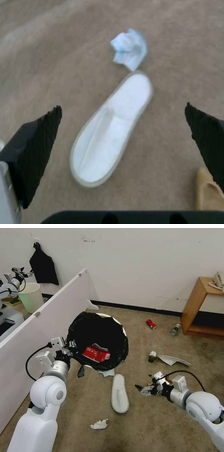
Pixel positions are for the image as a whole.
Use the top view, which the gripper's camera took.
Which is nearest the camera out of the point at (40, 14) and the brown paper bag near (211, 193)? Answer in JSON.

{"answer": "brown paper bag near (211, 193)"}

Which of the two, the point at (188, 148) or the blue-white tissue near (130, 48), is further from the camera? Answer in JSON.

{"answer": "blue-white tissue near (130, 48)"}

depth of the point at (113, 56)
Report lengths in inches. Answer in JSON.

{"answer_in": 20.2}

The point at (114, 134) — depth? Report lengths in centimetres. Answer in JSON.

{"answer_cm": 38.1}

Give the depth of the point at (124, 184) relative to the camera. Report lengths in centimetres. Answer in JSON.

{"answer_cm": 36.5}

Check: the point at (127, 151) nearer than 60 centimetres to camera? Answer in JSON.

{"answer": true}

